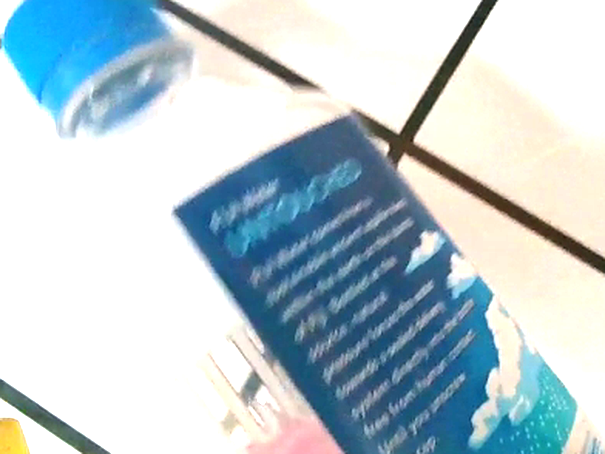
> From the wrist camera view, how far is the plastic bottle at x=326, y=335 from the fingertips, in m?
Around 0.019 m to the plastic bottle at x=326, y=335.
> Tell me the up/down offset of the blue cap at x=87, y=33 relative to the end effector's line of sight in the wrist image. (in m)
I'd say 0.052 m up.
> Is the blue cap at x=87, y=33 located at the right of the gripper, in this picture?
No.
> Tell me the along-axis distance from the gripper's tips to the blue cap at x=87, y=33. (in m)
Still 0.053 m.
